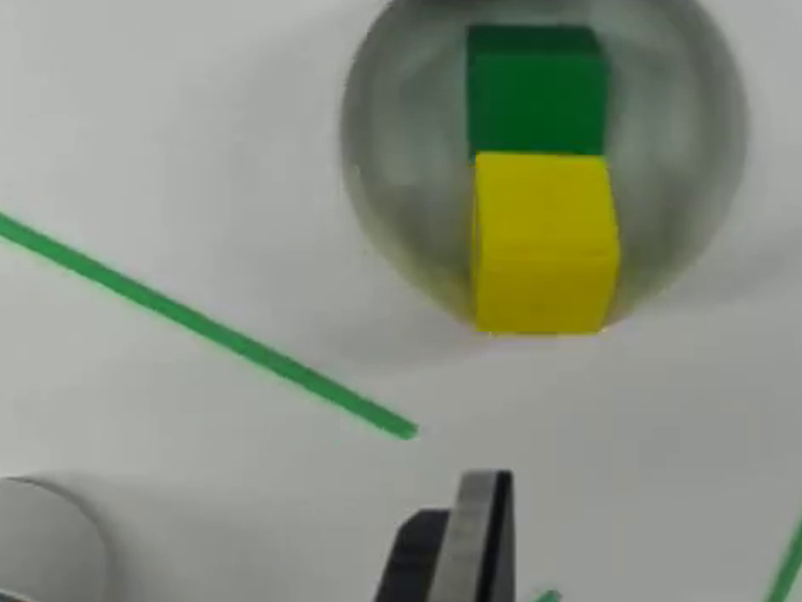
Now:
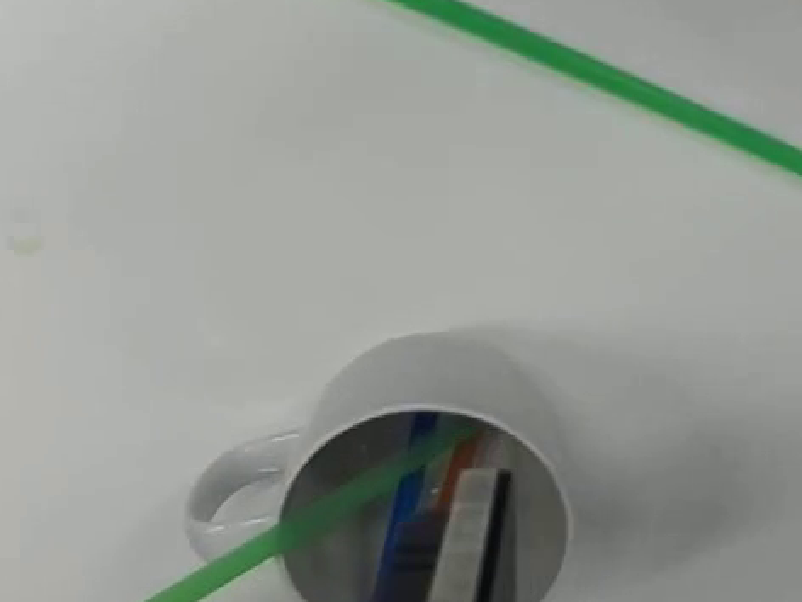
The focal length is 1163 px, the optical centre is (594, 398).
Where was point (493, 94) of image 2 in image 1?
[89, 315]
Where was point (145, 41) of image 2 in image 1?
out of view
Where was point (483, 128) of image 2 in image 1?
[78, 338]
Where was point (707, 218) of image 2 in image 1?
[263, 424]
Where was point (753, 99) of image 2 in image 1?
[305, 347]
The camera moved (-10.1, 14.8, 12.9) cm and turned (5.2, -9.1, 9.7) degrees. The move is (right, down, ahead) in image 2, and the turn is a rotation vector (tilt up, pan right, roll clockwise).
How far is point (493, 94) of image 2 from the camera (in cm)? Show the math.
In image 1: (89, 315)
Lens distortion: small
With the camera's turn undone = (89, 315) rotated by (-5.2, 9.1, -9.7) degrees = (297, 489)
Parallax in y = 489 − 94 = 395 px
Pixels from centre = 489 − 398 = 91 px
Depth = (focal length × move down − pixels from centre × move ahead) ÷ parallax = (1163 × 14.8 − 91 × 12.9) ÷ 395 = (17212.4 − 1173.9) ÷ 395 = 16038.5 ÷ 395 = 40.6 cm
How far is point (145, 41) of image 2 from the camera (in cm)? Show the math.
In image 1: out of view, so can't triangulate
Estimated depth ≈ 38.7 cm
